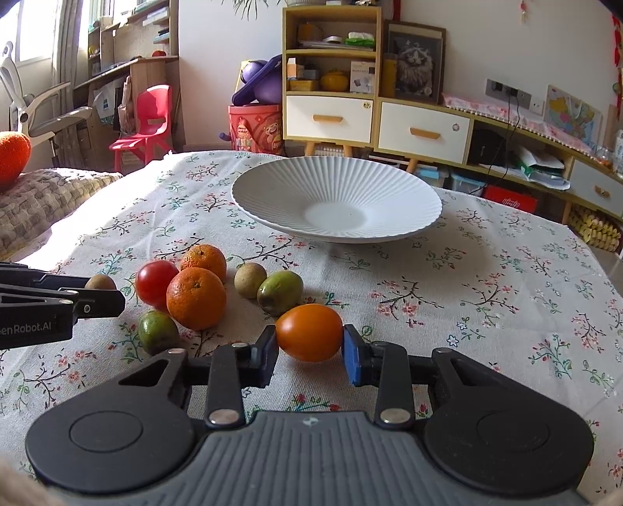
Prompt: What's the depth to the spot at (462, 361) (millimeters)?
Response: It's 78 mm away.

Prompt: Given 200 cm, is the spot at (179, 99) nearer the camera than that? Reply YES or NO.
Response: YES

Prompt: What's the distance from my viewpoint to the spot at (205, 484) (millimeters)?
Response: About 36 mm from the camera.

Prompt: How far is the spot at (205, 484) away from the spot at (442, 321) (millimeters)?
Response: About 194 mm, straight-line.

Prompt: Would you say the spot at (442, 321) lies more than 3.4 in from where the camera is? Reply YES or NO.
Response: YES

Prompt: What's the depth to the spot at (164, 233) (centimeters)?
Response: About 28 cm from the camera.

